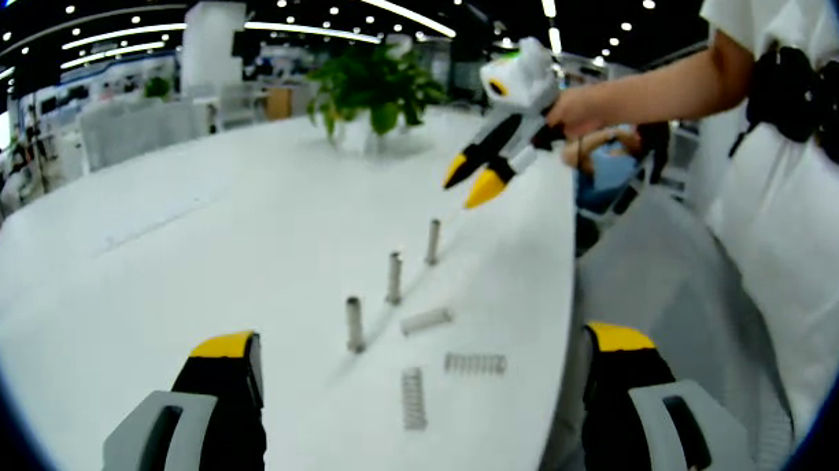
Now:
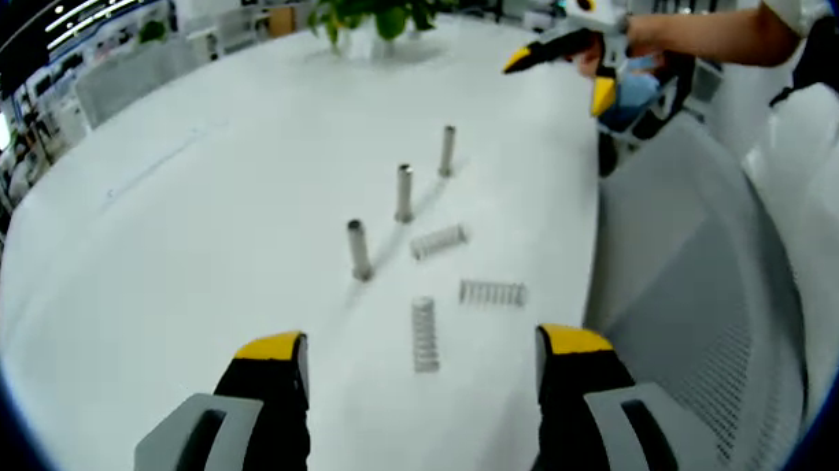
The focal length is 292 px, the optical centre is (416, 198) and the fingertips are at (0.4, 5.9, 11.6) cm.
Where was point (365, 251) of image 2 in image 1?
[360, 325]
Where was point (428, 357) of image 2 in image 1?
[416, 418]
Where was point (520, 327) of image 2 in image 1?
[500, 392]
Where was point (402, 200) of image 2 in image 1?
[392, 284]
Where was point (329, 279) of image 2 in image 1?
[324, 350]
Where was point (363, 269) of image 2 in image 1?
[358, 342]
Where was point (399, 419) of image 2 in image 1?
out of view
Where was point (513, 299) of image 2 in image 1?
[494, 367]
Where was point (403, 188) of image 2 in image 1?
[394, 273]
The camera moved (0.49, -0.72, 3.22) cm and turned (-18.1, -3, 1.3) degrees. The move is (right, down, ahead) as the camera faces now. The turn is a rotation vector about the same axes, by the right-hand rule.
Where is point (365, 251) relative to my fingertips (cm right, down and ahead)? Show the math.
In image 1: (360, 325)
Lens distortion: too large to triangulate
Depth ≈ 20.2 cm
Right of the camera = (x − centre x) × depth / focal length = (365 − 416) × 20.2 / 292 = -3.5 cm
Down from the camera = (y − centre y) × depth / focal length = (251 − 198) × 20.2 / 292 = 3.7 cm
From the fingertips = (right, down, depth) − fingertips = (-3.5, 3.7, 20.2) − (0.4, 5.9, 11.6) = (-3.9, -2.2, 8.6) cm
Between the fingers? no
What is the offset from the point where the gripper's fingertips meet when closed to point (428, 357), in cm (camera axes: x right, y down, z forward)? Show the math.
In image 1: (416, 418)
Lens distortion: too large to triangulate
Depth ≈ 17.6 cm
Right of the camera ≈ 0.8 cm
Down from the camera ≈ 10.7 cm
From the fingertips = (right, down, depth) − fingertips = (0.8, 10.7, 17.6) − (0.4, 5.9, 11.6) = (0.4, 4.8, 6.0) cm
Between the fingers? no
